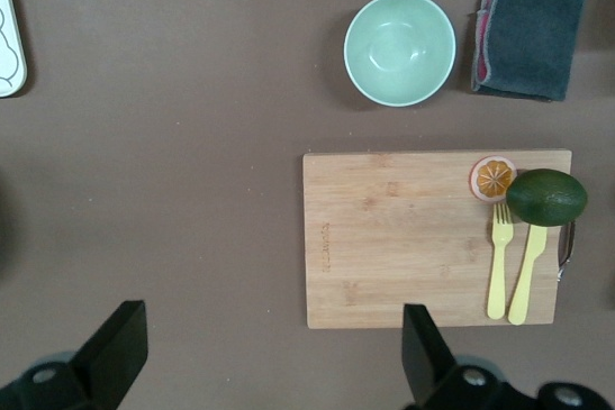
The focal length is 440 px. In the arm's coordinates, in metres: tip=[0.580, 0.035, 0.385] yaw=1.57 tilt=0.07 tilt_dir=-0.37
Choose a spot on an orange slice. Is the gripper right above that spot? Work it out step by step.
Orange slice: at (493, 173)
Spot straight below the gripper: (303, 147)
Offset right in the image ~ 0.232 m
Offset up in the image ~ -0.031 m
Image right, in the arm's axes = (cos(yaw), sin(yaw)) = (cos(1.57), sin(1.57)) = (0.001, 1.000)
Image up, in the arm's axes = (-sin(yaw), cos(yaw)) = (-1.000, 0.001)
Move = offset right * image right + offset up * image up = 0.232 * (0.001, 1.000) + (-0.031) * (-1.000, 0.001) = (0.031, 0.232) m
Target = tip + move = (0.580, 0.035) + (0.031, 0.232) = (0.611, 0.267) m
Length of the move = sqrt(0.031**2 + 0.232**2) = 0.234 m
Lined up (within 0.02 m)? 0.234 >= 0.02, so no
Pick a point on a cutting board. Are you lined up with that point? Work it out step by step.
Cutting board: at (398, 227)
Spot straight below the gripper: (303, 147)
Offset right in the image ~ 0.120 m
Offset up in the image ~ -0.102 m
Image right, in the arm's axes = (cos(yaw), sin(yaw)) = (cos(1.57), sin(1.57)) = (0.001, 1.000)
Image up, in the arm's axes = (-sin(yaw), cos(yaw)) = (-1.000, 0.001)
Move = offset right * image right + offset up * image up = 0.120 * (0.001, 1.000) + (-0.102) * (-1.000, 0.001) = (0.102, 0.120) m
Target = tip + move = (0.580, 0.035) + (0.102, 0.120) = (0.682, 0.155) m
Length of the move = sqrt(0.102**2 + 0.120**2) = 0.157 m
Lined up (within 0.02 m)? 0.157 >= 0.02, so no
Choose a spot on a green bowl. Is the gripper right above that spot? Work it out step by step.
Green bowl: at (400, 36)
Spot straight below the gripper: (303, 147)
Offset right in the image ~ 0.114 m
Offset up in the image ~ 0.132 m
Image right, in the arm's axes = (cos(yaw), sin(yaw)) = (cos(1.57), sin(1.57)) = (0.001, 1.000)
Image up, in the arm's axes = (-sin(yaw), cos(yaw)) = (-1.000, 0.001)
Move = offset right * image right + offset up * image up = 0.114 * (0.001, 1.000) + 0.132 * (-1.000, 0.001) = (-0.132, 0.114) m
Target = tip + move = (0.580, 0.035) + (-0.132, 0.114) = (0.448, 0.149) m
Length of the move = sqrt((-0.132)**2 + 0.114**2) = 0.174 m
Lined up (within 0.02 m)? 0.174 >= 0.02, so no
